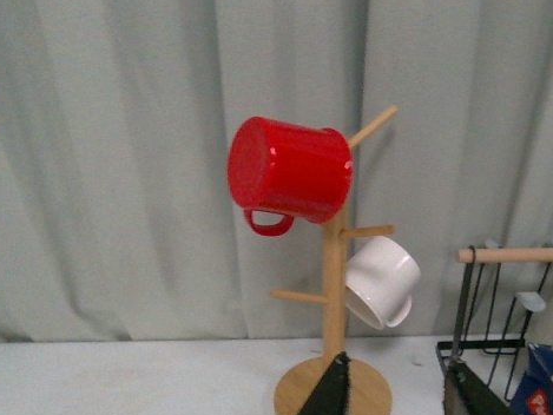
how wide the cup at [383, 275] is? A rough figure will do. I'd say 3 inches.
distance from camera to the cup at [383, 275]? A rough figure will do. 17 inches or so.
